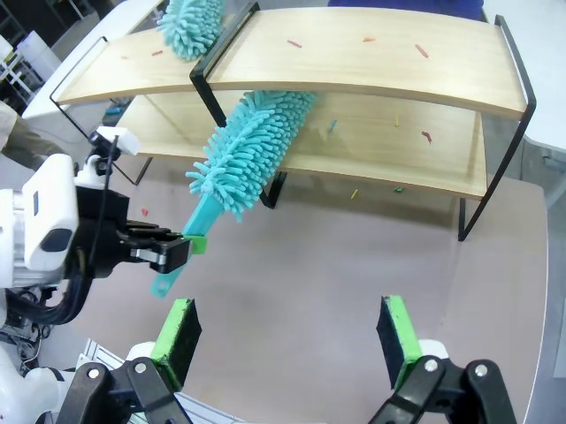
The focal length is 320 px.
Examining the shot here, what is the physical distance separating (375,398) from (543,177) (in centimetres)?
167.5

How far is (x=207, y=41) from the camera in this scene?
41.6cm

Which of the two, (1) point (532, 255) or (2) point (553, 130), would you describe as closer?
(1) point (532, 255)

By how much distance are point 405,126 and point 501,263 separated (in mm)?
320

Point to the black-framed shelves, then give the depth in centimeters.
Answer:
(372,66), 33.2 centimeters

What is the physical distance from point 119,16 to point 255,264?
78.91 inches

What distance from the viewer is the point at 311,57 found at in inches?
14.24

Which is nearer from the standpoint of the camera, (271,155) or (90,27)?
(271,155)

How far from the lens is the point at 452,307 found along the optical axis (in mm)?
500

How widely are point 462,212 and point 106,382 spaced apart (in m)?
0.64

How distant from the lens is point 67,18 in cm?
411.1

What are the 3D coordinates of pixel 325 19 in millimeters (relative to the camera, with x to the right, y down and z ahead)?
(60, -285, 396)

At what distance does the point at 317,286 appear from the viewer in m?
0.58

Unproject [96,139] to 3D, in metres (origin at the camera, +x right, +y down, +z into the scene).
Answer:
(-0.169, -0.071, 0.249)

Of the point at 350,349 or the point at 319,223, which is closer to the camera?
the point at 350,349

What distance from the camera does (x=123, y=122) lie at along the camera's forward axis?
707 millimetres

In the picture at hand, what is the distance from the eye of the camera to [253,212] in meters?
0.69

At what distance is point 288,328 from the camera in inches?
22.03
